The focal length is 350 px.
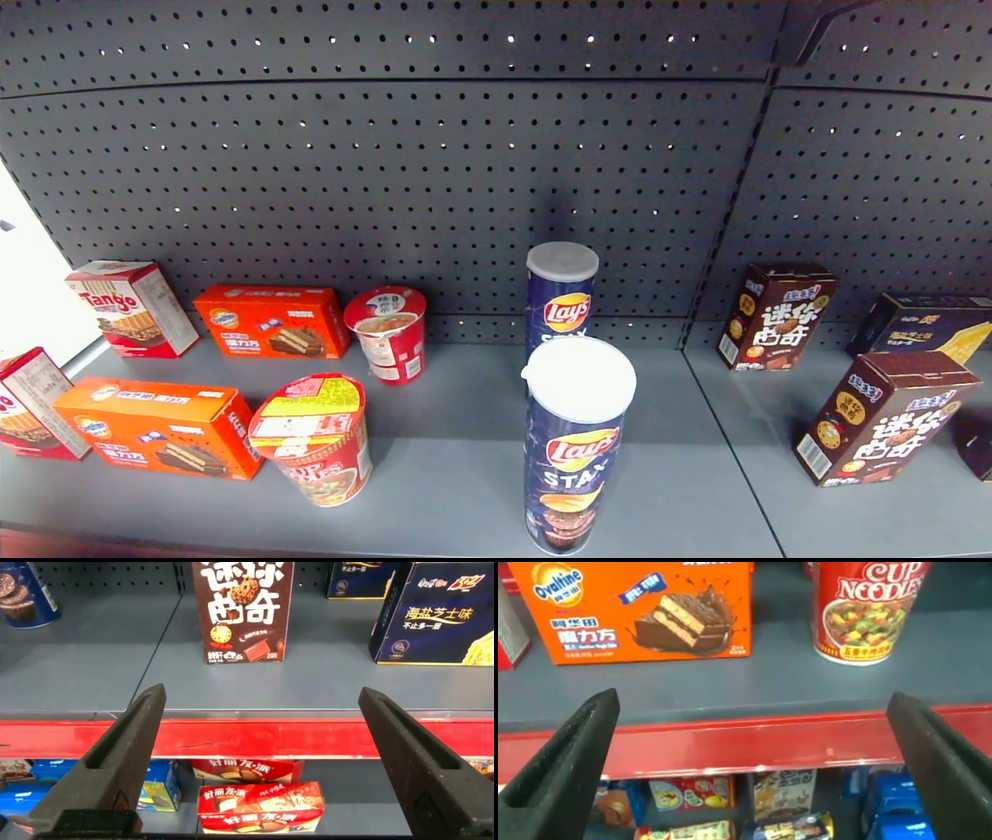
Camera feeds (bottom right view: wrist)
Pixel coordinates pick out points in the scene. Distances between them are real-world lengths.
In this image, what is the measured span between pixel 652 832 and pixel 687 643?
0.338 m

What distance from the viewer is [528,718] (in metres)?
0.239

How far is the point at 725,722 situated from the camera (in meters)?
0.237

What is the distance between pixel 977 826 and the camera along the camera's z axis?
0.081 m

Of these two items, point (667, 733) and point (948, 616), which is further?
point (948, 616)

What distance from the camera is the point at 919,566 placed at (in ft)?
0.747

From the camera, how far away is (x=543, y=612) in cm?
25.4

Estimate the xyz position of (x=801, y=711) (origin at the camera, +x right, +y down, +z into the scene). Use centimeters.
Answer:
(3.9, 0.7, 24.6)

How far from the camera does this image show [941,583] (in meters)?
0.394

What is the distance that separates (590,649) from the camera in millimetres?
276

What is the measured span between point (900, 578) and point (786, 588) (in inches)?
6.79

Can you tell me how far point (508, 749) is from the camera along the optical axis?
0.770 ft

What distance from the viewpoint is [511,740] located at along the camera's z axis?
9.19 inches

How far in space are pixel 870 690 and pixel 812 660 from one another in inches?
2.08

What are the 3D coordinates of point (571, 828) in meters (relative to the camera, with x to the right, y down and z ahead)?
(-0.044, 0.032, 0.083)

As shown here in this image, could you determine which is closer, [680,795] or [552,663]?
[552,663]

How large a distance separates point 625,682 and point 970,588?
0.359m

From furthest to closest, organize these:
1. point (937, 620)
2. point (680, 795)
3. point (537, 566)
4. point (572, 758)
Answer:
point (680, 795) > point (937, 620) > point (537, 566) > point (572, 758)

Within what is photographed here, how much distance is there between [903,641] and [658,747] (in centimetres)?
21.9

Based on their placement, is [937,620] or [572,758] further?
[937,620]

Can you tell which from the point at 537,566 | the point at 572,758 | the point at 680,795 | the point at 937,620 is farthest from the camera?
the point at 680,795

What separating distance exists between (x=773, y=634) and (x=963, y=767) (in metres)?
0.239

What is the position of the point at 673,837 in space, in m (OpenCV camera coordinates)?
(-0.105, 0.199, 0.493)
